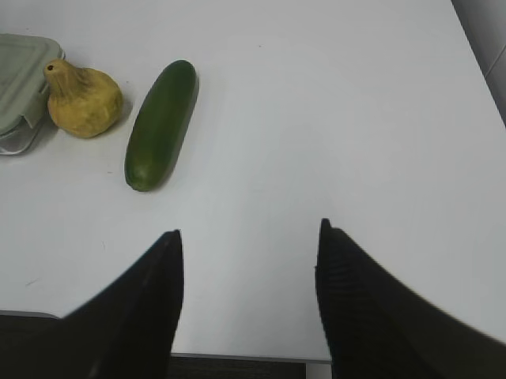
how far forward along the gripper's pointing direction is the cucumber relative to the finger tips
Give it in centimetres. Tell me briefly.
About 29.1 centimetres.
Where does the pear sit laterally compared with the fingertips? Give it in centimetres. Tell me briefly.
Close to 16.3 centimetres to the left.
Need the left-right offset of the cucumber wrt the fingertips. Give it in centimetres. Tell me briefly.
8.6 centimetres to the left.
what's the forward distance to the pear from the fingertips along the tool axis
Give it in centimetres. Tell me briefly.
Something like 29.4 centimetres.
